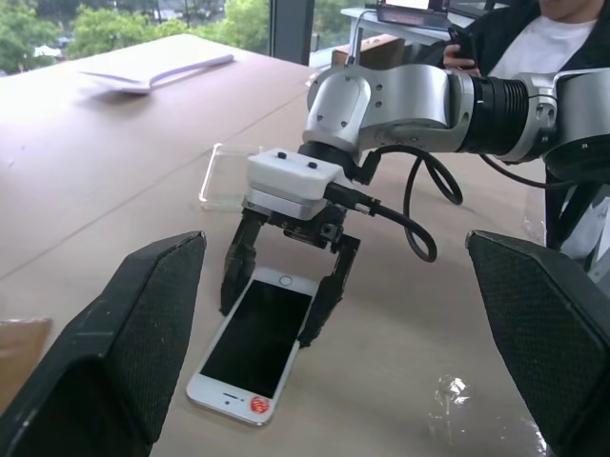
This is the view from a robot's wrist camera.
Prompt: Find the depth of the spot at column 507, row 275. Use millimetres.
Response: 82mm.

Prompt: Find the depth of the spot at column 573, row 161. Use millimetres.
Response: 261mm.

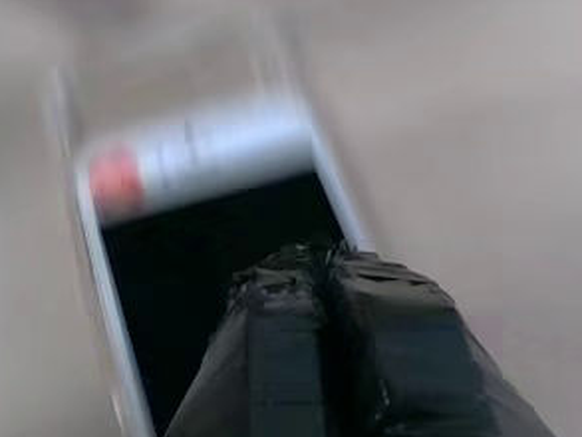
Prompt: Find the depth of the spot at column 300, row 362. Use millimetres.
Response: 67mm.

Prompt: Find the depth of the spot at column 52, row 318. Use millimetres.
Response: 160mm.

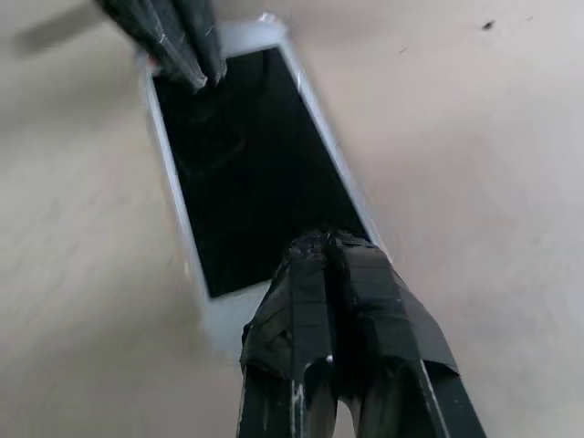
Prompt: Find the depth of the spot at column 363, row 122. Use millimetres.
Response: 122mm.

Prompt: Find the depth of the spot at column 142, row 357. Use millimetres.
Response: 97mm.

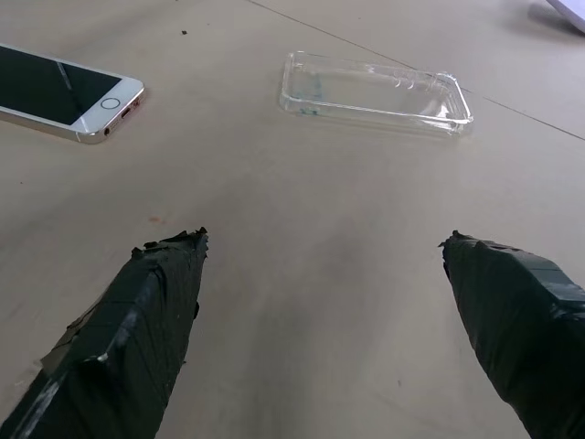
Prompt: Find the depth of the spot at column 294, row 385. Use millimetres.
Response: 121mm.

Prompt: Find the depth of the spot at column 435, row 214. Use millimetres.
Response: 171mm.

